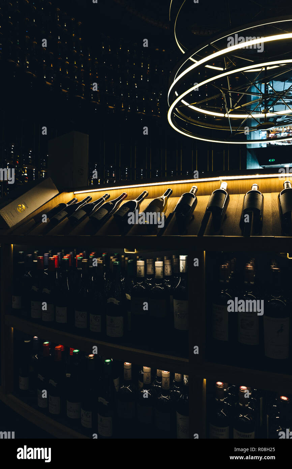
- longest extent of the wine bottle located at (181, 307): 341 millimetres
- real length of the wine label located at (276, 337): 125 millimetres
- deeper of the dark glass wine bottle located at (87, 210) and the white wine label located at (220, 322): the dark glass wine bottle
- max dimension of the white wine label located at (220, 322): 118 millimetres
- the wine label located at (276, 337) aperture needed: 75 millimetres
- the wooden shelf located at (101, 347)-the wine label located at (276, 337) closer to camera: the wine label
